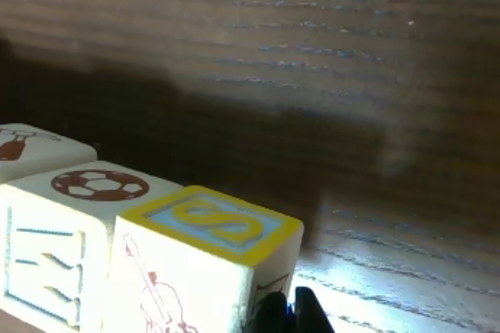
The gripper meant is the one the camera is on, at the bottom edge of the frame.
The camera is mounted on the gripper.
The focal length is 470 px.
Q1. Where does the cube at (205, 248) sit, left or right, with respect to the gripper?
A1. left

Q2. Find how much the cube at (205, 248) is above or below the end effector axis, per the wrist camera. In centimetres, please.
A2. up: 2.2 centimeters

